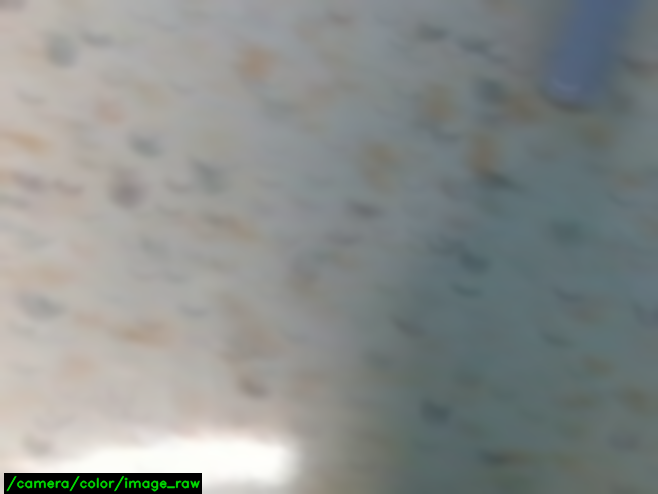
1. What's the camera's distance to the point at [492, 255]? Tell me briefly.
About 8.7 centimetres from the camera.
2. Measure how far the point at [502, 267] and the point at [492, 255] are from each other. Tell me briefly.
Best guess: 0.2 centimetres.
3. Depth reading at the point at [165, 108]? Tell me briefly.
The depth is 9.1 centimetres.
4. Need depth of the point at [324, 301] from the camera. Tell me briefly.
9.2 centimetres, roughly.
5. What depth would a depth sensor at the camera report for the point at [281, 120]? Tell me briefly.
About 8.9 centimetres.
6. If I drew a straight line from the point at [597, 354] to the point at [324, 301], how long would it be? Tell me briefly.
The distance is about 3.2 centimetres.
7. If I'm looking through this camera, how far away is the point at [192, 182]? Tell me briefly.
9.2 centimetres or so.
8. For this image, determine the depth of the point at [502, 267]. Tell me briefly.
The point at [502, 267] sits about 8.7 centimetres away.
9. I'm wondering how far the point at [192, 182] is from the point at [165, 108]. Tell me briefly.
Approximately 0.8 centimetres.
